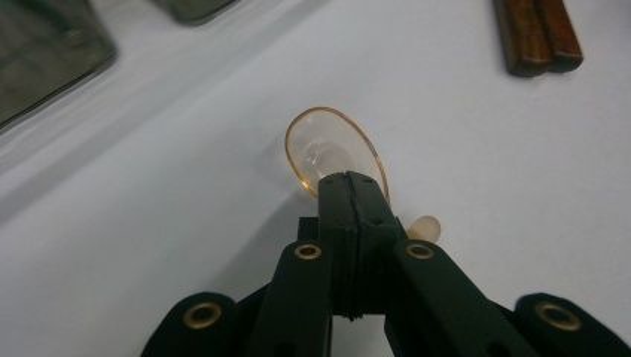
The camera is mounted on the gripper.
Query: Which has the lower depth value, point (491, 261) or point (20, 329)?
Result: point (20, 329)
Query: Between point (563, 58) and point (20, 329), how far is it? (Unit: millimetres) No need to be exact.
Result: 226
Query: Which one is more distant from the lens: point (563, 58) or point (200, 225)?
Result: point (563, 58)
